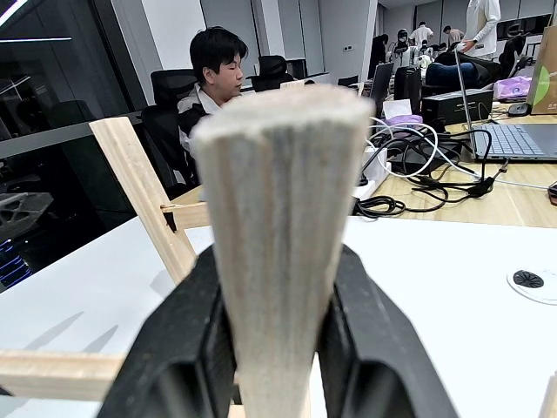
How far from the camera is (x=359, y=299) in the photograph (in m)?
0.063

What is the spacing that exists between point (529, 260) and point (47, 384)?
0.448 m

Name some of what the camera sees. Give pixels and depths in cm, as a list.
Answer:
- leg (274, 218): 5.3 cm

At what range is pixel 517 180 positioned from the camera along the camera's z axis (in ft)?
1.651

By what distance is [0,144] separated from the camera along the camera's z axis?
1153mm

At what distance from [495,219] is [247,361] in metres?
0.482

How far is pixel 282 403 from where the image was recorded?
86 mm

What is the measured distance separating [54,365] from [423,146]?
2.360 feet

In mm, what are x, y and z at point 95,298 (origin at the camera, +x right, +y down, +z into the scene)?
(-269, 108, 389)

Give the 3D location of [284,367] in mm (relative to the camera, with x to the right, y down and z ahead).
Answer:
(2, 40, 75)

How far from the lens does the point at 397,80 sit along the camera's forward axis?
952mm

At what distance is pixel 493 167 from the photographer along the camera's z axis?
57.1cm

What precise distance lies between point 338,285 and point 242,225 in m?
0.030

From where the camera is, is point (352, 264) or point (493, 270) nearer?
point (352, 264)

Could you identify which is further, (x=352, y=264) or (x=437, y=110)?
(x=437, y=110)

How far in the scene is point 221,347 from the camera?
0.061 meters

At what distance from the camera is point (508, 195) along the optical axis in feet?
1.522

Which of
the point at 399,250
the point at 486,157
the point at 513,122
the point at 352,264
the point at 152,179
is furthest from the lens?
the point at 513,122
